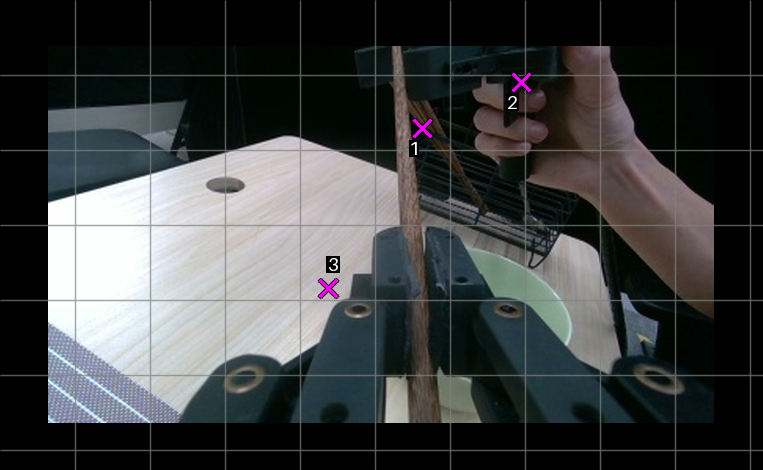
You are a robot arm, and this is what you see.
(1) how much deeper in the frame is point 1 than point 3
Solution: The front-to-back separation from point 3 back to point 1 is 77 mm.
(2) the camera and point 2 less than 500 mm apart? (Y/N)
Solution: Y
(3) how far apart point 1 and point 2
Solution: The estimated distance from point 2 to point 1 is 205 mm.
